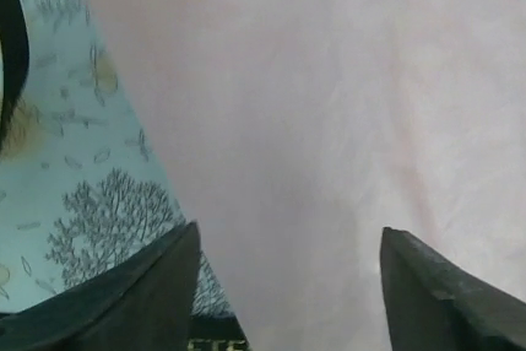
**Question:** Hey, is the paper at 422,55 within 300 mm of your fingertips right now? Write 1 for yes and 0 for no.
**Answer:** 1

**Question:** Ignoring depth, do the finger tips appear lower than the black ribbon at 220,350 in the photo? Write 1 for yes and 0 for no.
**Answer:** 0

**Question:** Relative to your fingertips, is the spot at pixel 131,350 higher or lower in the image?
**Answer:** lower

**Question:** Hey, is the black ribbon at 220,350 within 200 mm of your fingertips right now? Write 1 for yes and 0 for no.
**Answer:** 1

